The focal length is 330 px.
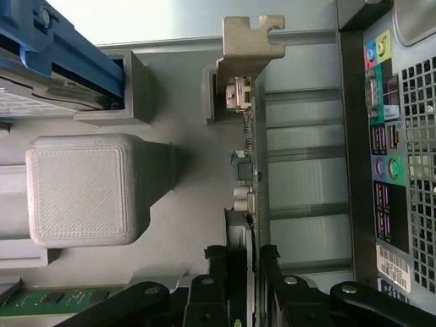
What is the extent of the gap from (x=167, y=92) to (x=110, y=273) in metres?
0.13

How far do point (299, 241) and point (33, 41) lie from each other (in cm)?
19.7

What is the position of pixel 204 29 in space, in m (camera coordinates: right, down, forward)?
(-0.009, -0.091, 0.225)

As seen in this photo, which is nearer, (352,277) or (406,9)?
(406,9)

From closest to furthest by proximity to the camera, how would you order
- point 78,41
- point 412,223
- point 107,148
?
point 107,148 < point 78,41 < point 412,223

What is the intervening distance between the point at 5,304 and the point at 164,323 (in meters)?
0.16

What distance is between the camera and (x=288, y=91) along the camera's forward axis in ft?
0.74

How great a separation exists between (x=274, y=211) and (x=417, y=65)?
124 millimetres

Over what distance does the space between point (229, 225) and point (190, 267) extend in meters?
0.09

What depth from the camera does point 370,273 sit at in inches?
8.44

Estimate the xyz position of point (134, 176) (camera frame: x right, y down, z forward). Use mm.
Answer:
(-21, 3, 86)

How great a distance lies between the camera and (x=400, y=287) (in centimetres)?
18.7

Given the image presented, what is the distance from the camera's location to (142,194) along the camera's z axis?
0.297 ft

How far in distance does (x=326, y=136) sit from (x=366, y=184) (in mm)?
42

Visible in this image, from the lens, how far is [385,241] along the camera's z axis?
20.0 centimetres

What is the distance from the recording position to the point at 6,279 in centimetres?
22.5

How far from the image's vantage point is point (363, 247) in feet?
0.70

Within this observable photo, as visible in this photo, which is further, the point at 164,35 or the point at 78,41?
the point at 164,35

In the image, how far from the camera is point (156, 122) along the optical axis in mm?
222

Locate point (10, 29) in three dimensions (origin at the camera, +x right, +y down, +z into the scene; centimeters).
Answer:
(-5.1, -3.3, 8.1)

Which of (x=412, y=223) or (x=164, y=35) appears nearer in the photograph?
(x=412, y=223)

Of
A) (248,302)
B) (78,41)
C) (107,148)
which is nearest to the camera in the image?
(107,148)

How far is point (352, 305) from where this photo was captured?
9.5 cm
